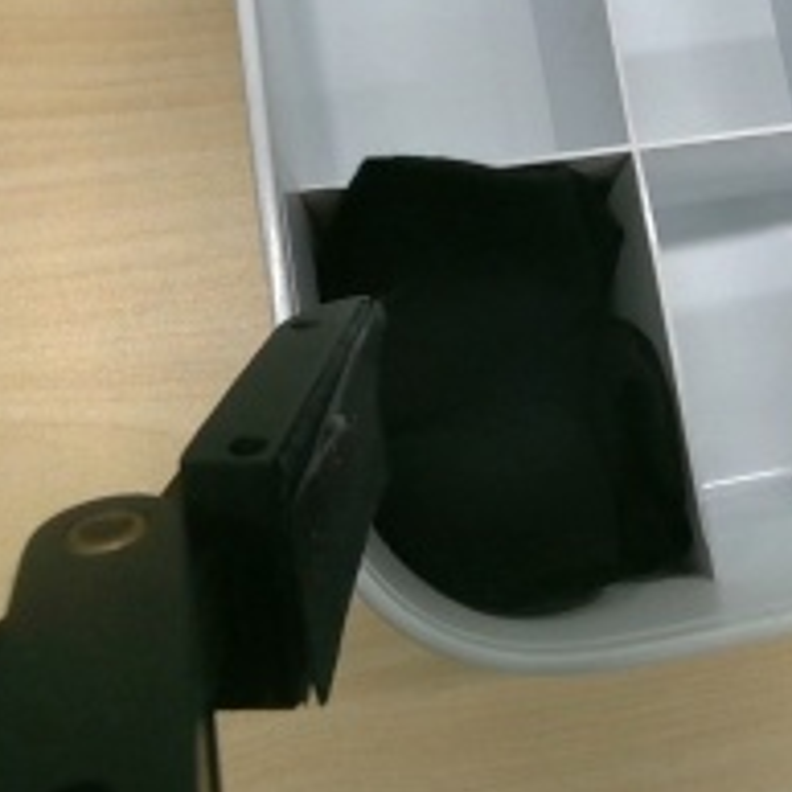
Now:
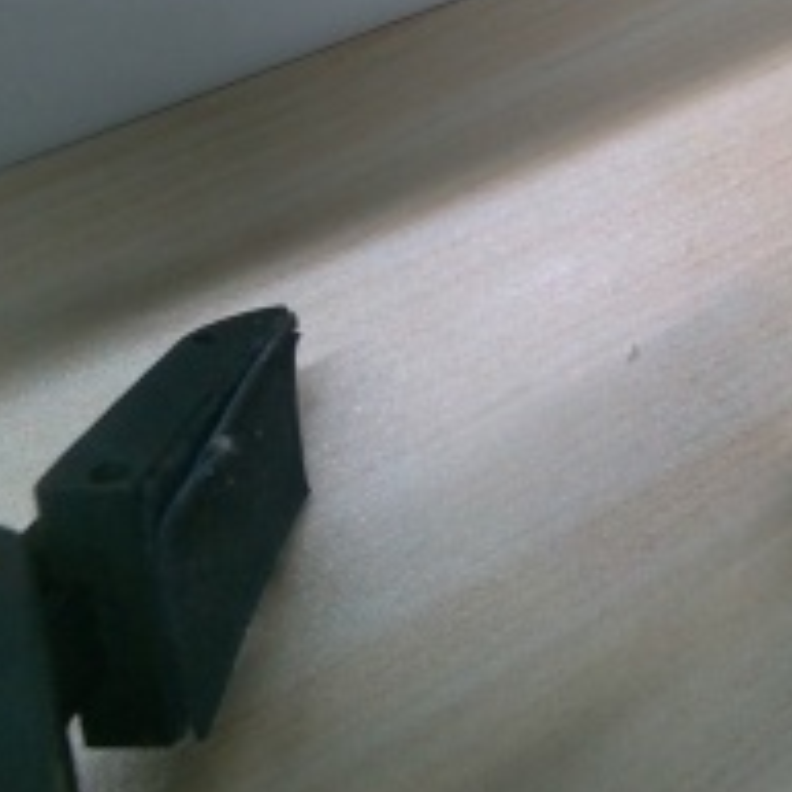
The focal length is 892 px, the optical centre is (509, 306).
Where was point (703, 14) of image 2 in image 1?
out of view
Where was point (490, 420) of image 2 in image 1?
out of view
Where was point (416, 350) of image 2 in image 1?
out of view
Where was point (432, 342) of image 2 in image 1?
out of view
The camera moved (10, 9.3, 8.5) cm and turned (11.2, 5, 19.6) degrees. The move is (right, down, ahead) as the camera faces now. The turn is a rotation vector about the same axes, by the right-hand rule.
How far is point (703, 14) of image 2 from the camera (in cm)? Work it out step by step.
Match in image 1: out of view, so can't triangulate
Estimated depth ≈ 13.9 cm
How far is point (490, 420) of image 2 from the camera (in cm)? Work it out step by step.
Match in image 1: out of view, so can't triangulate
Estimated depth ≈ 11.0 cm
